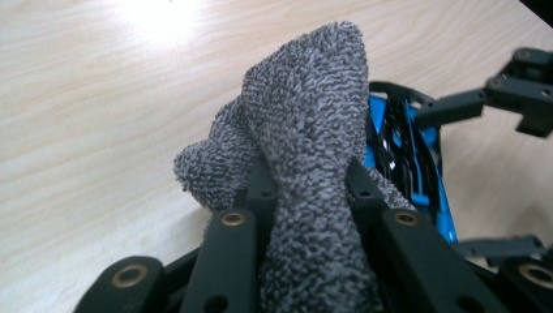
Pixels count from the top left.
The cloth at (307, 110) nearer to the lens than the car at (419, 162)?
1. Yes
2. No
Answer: 1. Yes
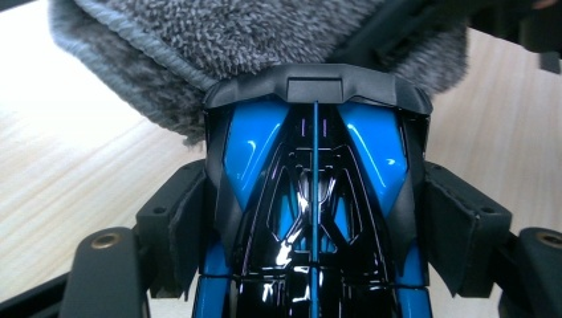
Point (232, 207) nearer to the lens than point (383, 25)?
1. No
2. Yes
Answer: 2. Yes
